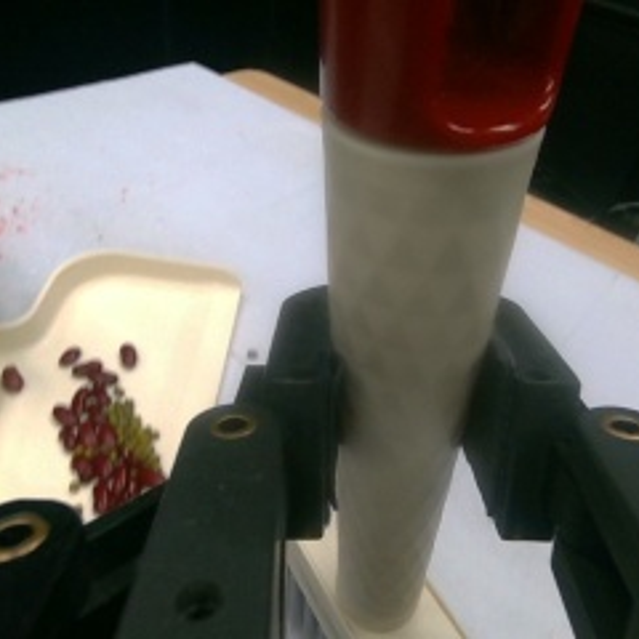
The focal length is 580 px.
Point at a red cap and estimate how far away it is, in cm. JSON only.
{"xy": [445, 67], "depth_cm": 5.5}
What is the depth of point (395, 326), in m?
0.077
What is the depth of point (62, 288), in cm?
34.3
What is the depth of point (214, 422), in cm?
7.4
